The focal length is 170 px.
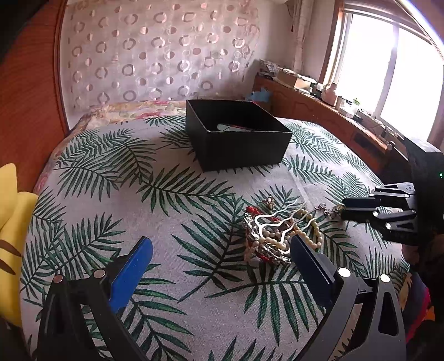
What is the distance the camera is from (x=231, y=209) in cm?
18.2

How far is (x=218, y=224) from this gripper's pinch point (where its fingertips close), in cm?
3.6

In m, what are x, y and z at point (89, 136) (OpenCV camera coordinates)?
(-0.263, -0.103, 0.251)

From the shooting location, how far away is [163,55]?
4.520ft

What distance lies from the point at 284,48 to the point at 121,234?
8.618 ft

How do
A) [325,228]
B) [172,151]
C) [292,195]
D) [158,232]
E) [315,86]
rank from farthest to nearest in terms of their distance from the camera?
1. [315,86]
2. [172,151]
3. [292,195]
4. [325,228]
5. [158,232]

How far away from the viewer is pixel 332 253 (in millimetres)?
154

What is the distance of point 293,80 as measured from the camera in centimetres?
142.5

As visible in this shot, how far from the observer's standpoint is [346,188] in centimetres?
24.6

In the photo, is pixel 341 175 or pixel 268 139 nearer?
pixel 268 139

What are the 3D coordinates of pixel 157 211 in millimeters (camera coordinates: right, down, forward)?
(-65, 23, 166)

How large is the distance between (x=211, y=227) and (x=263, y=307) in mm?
89

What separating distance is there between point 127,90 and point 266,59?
181.0 cm

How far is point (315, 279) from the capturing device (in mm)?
70

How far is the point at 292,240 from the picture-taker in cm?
10.7

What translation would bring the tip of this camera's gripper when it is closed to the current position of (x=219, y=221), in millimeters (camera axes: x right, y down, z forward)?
(-2, -2, 38)

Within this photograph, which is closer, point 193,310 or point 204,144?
point 193,310

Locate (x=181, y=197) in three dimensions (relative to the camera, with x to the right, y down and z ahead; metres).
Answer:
(-0.044, 0.009, 0.184)

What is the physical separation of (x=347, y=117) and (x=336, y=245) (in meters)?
1.512

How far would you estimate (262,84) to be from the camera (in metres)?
1.850

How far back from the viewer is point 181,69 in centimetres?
159.3

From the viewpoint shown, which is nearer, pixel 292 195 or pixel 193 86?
pixel 292 195

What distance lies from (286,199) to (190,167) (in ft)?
0.427

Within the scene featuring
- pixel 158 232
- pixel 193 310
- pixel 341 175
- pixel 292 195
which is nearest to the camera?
pixel 193 310

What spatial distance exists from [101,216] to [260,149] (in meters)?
0.210

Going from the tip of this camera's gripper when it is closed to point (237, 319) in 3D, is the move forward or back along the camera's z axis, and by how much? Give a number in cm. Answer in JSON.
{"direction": "back", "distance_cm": 2.7}

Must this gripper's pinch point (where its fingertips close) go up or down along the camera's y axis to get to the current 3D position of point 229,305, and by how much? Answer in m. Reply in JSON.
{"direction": "down", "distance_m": 0.057}
